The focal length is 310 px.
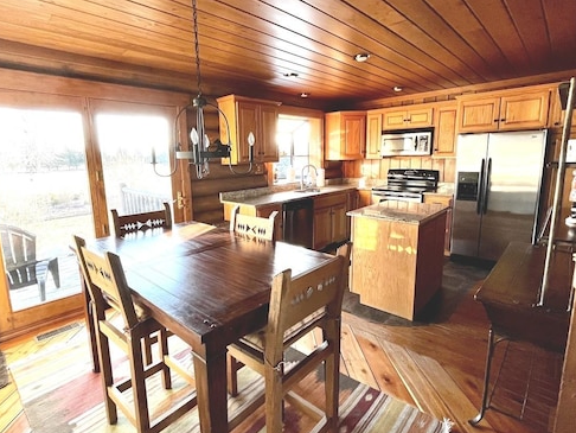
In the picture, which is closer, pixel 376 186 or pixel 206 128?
pixel 206 128

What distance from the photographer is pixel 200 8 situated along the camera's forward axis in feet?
6.12

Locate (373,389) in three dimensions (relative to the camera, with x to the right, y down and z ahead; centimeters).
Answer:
(55, 112, 209)

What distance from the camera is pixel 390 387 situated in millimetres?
2108

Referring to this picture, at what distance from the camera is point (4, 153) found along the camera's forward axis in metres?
2.43

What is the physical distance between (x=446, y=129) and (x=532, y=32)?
2.03m

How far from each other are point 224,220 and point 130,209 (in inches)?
44.5

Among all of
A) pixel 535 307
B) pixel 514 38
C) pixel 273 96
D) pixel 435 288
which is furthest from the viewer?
pixel 273 96

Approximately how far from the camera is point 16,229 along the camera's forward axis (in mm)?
2569

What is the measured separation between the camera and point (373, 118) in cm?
512

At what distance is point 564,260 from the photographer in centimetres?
196

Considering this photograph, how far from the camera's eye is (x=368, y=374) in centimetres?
223

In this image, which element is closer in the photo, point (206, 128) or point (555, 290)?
point (555, 290)

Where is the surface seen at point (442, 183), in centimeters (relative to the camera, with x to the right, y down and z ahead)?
(234, -52, 485)

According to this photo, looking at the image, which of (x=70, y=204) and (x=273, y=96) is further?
(x=273, y=96)

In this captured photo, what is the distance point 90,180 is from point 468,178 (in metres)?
4.35

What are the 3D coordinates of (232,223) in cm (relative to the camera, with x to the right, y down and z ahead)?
(-45, 5, 251)

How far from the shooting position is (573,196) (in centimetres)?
193

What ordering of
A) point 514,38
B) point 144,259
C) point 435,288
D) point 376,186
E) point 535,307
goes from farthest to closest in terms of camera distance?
point 376,186 > point 435,288 > point 514,38 > point 144,259 > point 535,307

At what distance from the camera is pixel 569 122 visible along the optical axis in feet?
3.67

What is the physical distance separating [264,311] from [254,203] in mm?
2528

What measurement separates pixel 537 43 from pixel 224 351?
3.51 m

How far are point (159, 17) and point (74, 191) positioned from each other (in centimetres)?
180
